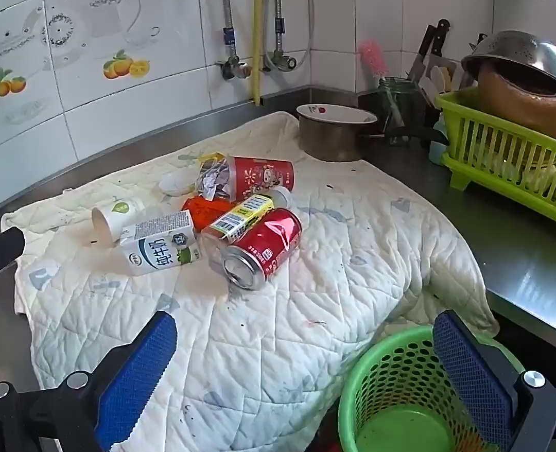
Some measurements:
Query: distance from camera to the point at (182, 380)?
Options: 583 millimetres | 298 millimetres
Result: 298 millimetres
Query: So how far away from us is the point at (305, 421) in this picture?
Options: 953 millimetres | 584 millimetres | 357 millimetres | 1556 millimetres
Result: 357 millimetres
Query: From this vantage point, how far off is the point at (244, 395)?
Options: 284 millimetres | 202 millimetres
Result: 284 millimetres
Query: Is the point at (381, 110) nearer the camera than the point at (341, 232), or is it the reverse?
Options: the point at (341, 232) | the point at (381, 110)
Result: the point at (341, 232)
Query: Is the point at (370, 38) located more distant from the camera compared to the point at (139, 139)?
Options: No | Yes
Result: Yes
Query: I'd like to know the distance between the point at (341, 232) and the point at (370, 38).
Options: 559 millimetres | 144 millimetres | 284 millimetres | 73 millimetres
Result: 559 millimetres
